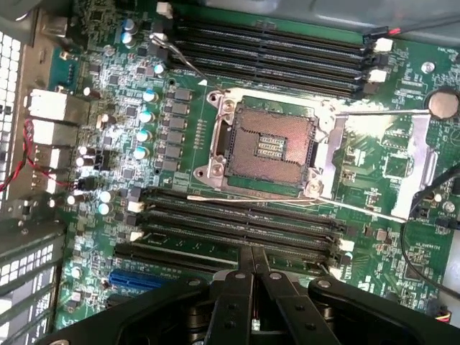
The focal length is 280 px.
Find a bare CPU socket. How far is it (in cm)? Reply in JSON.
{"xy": [269, 144], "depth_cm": 20.6}
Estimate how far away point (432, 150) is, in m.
0.142
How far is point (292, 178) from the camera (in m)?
0.205
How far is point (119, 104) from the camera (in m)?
0.210
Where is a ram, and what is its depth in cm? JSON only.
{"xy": [180, 253], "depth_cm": 19.9}
